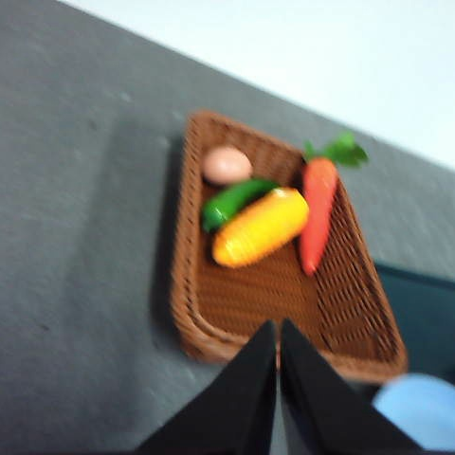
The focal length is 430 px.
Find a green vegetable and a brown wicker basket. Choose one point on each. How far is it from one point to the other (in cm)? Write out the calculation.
Green vegetable: at (232, 201), depth ≈ 42.6 cm
Brown wicker basket: at (341, 313), depth ≈ 41.0 cm
Offset across the image ≈ 15.1 cm
Depth offset = 42.6 - 41.0 = 1.6 cm
Total distance = √(offset across the image² + depth offset²) = √(15.1² + 1.6²) = 15.2 cm
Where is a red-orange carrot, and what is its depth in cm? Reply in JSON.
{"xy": [318, 213], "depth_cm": 46.8}
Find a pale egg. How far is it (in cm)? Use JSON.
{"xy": [226, 166], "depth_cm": 45.6}
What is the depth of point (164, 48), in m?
0.695
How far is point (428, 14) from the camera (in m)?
0.731
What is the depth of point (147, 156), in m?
0.477
